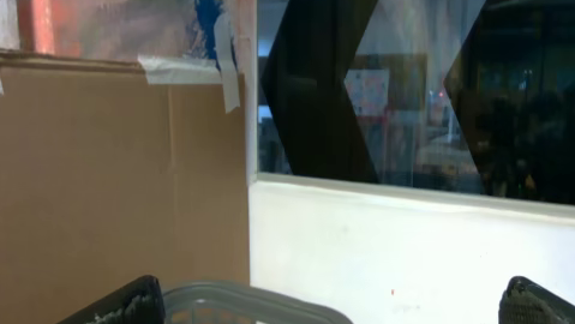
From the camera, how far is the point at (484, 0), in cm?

66.2 cm

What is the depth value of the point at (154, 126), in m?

0.658 m

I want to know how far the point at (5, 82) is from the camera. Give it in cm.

47.6 cm

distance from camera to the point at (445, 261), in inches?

28.3 in

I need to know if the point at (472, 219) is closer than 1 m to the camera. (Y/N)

Y

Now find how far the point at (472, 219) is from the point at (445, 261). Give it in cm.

9.7 cm

